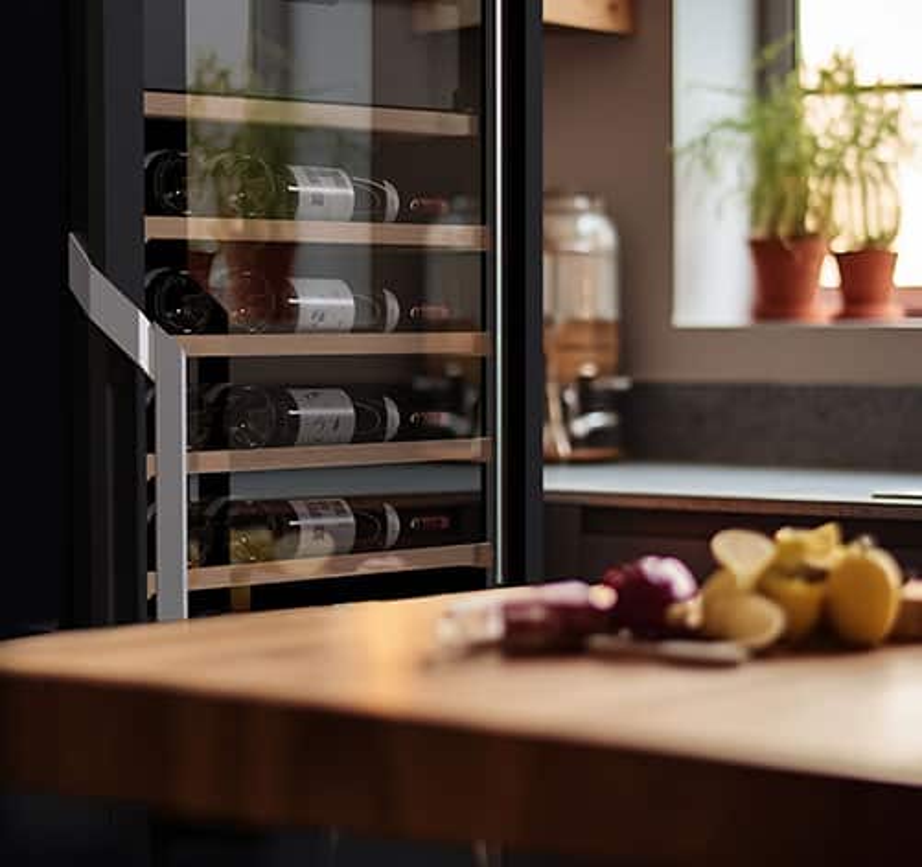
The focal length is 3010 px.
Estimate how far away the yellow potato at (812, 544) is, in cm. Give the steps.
Opposite edges: (775, 547), (843, 547)
Real size ≈ 5.3 cm
Apparent size = 843 - 775 = 68 px
Depth = focal length · real size / apparent size = 3010 · 5.3 / 68 = 234.6 cm
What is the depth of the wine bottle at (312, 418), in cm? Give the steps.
Opposite edges: (223, 417), (402, 417)
Real size ≈ 23.9 cm
Apparent size = 402 - 223 = 179 px
Depth = focal length · real size / apparent size = 3010 · 23.9 / 179 = 401.9 cm
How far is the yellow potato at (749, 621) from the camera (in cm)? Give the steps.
Opposite edges: (704, 623), (786, 622)
Real size ≈ 6.1 cm
Apparent size = √((786 - 704)² + (623 - 622)²) = 82 px
Depth = focal length · real size / apparent size = 3010 · 6.1 / 82 = 223.9 cm
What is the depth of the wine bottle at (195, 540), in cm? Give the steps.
Opposite edges: (147, 535), (214, 535)
Real size ≈ 8.7 cm
Apparent size = 214 - 147 = 67 px
Depth = focal length · real size / apparent size = 3010 · 8.7 / 67 = 390.9 cm
